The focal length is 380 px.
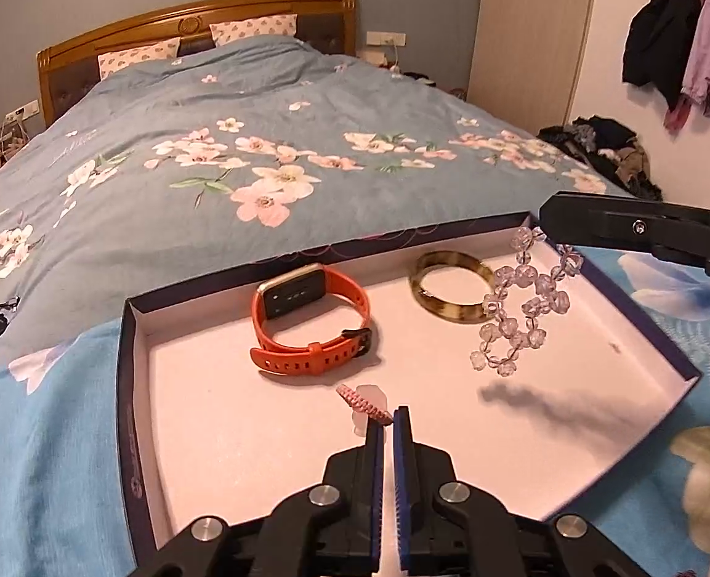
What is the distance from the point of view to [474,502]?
0.07m

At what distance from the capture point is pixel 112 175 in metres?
0.50

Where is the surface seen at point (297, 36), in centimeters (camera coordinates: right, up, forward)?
(-33.1, 134.7, 167.9)

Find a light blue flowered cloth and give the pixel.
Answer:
(11, 480)

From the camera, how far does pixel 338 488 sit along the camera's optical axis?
76mm

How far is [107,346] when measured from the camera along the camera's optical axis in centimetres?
20.2

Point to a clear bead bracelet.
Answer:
(521,307)

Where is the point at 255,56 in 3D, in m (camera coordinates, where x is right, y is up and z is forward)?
(-0.464, 1.056, 1.447)

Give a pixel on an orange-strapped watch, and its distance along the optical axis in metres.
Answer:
(313, 319), 0.225 metres

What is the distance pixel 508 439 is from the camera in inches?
6.52

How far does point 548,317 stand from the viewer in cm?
23.3

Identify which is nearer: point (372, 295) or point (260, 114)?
point (372, 295)

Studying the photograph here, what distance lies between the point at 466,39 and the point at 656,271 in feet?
8.26

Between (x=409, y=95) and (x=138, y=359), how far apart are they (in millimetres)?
1142

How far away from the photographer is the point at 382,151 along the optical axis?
0.72m

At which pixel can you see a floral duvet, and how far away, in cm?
[257,141], 67.8 cm

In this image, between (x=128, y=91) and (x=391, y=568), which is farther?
(x=128, y=91)

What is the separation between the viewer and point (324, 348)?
0.19 metres

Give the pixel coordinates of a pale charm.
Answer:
(362, 403)

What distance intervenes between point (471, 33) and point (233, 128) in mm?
2210

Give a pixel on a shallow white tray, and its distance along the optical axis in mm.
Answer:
[208,418], 173 mm

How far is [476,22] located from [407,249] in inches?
103.81

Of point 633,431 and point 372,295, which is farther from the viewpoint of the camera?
point 372,295
